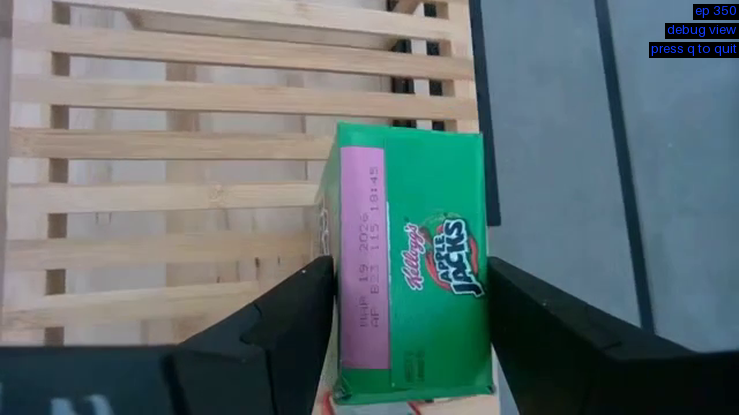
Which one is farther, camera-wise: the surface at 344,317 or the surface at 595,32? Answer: The surface at 595,32
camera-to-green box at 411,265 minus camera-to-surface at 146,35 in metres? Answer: -0.095 m
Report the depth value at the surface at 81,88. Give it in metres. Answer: 0.181 m
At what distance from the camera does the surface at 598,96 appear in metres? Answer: 1.484 m
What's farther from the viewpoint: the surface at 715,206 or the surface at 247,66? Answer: The surface at 715,206
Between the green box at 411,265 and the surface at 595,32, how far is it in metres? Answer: 1.826 m
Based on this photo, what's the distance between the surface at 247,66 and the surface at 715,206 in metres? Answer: 2.078 m
